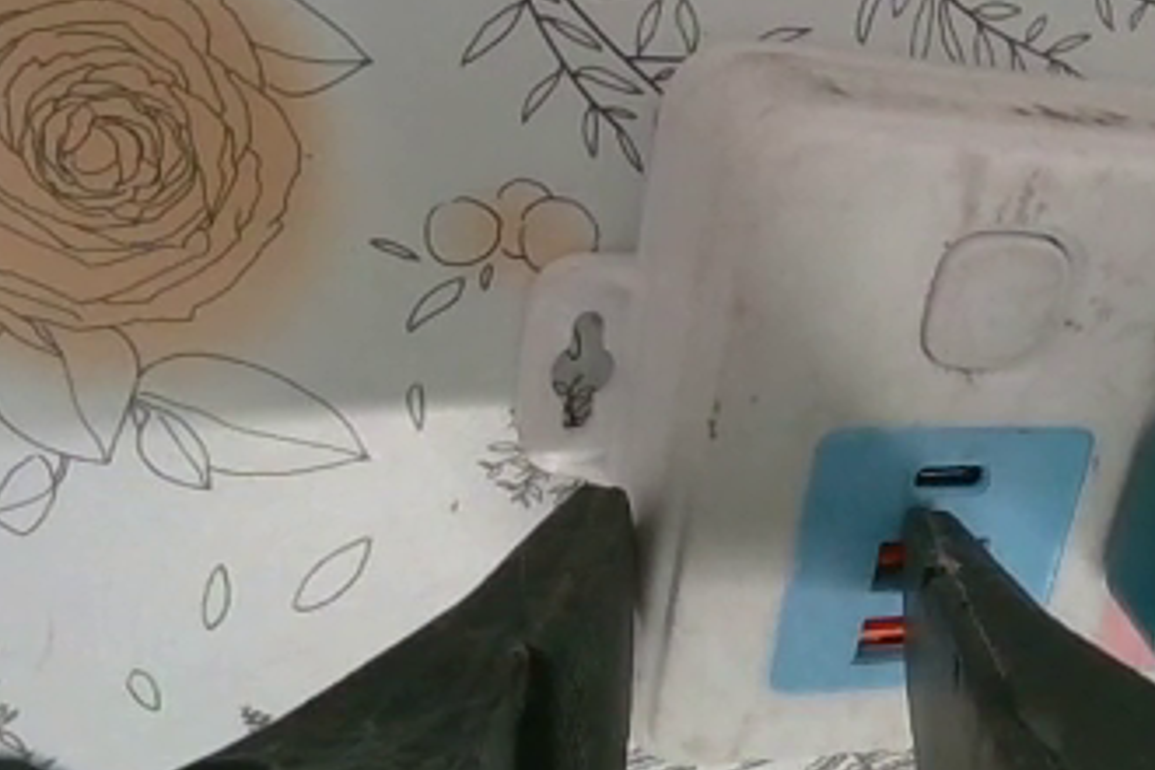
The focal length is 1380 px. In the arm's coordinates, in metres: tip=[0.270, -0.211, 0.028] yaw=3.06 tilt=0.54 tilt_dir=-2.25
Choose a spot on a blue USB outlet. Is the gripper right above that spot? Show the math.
Blue USB outlet: pixel (1013, 481)
Spot straight below the gripper: (764, 525)
Gap right in the image ≈ 0.027 m
Gap up in the image ≈ 0.004 m
Image right, in the arm's axes = (cos(yaw), sin(yaw)) = (cos(3.06), sin(3.06)) = (-0.997, 0.082)
Image up, in the arm's axes = (-sin(yaw), cos(yaw)) = (-0.082, -0.997)
Move = gap right × image right + gap up × image up = 0.027 × (-0.997, 0.082) + 0.004 × (-0.082, -0.997) = (-0.027, -0.002) m
Target = tip + move = (0.270, -0.211) + (-0.027, -0.002) = (0.243, -0.213) m
Length of the move = √((-0.027)² + (-0.002)²) = 0.027 m
Lined up (within 0.02 m)? 0.027 ≥ 0.02, so no
